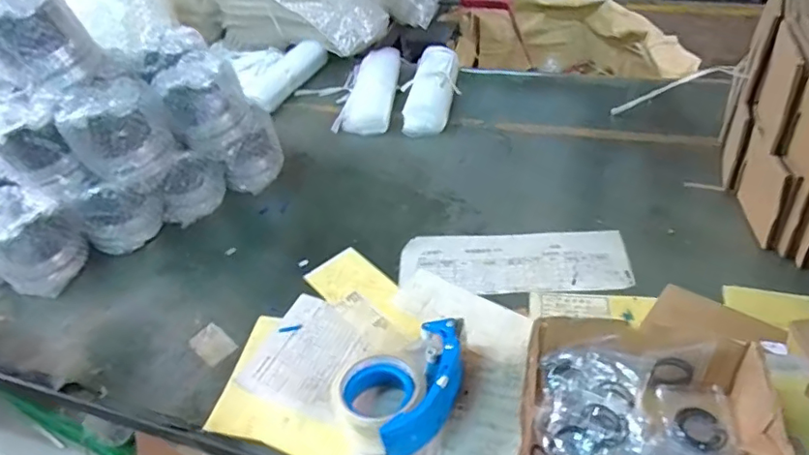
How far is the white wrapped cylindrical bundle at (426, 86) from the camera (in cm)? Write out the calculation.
Edge pixels: (429, 46), (431, 135)
Physical span ≈ 16.4 cm
Span in pixels = √((431 − 429)² + (135 − 46)²) = 89 px
Focal length ≈ 560 px
Distance from the camera = focal length × physical span ÷ span in pixels = 560 × 16.4 ÷ 89 = 103.2 cm
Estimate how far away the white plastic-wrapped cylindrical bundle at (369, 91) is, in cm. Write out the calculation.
Edge pixels: (379, 49), (362, 135)
Physical span ≈ 16.8 cm
Span in pixels = √((379 − 362)² + (135 − 49)²) = 88 px
Distance from the camera = focal length × physical span ÷ span in pixels = 560 × 16.8 ÷ 88 = 106.9 cm
